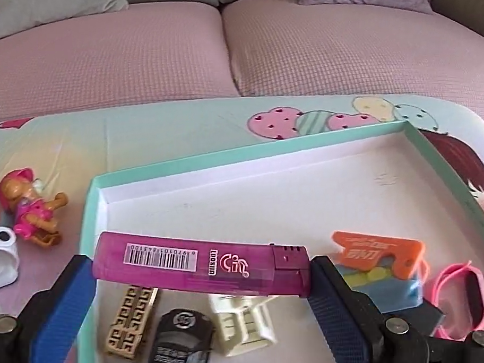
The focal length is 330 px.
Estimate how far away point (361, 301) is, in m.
0.08
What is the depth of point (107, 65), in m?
0.48
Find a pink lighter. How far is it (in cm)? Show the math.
Pixel: (202, 268)
Endpoints: (200, 293), (204, 241)
Size in pixels = sqrt((204 - 200)^2 + (293 - 241)^2) = 52 px
Real size: about 1.9 cm
Distance from the camera = focal length * real size / size in pixels = 330 * 1.9 / 52 = 12.1 cm
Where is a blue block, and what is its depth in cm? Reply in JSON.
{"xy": [388, 284], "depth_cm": 14.0}
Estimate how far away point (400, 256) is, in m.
0.15
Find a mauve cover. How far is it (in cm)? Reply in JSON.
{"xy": [85, 72], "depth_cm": 47.1}
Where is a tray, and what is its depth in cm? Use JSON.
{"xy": [91, 219], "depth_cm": 22.3}
